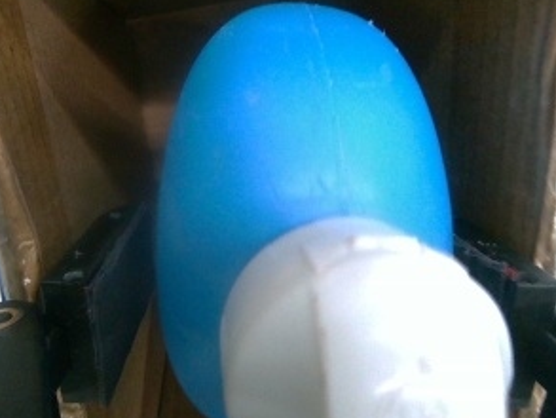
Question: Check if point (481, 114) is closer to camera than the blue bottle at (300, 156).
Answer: No.

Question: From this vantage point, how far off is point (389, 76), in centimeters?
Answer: 7.2 cm.

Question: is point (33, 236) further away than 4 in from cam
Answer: No.

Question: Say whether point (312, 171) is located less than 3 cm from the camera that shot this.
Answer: No.

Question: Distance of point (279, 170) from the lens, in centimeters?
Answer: 6.4 cm.

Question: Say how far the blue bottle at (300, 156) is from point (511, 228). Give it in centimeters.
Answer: 4.1 cm.

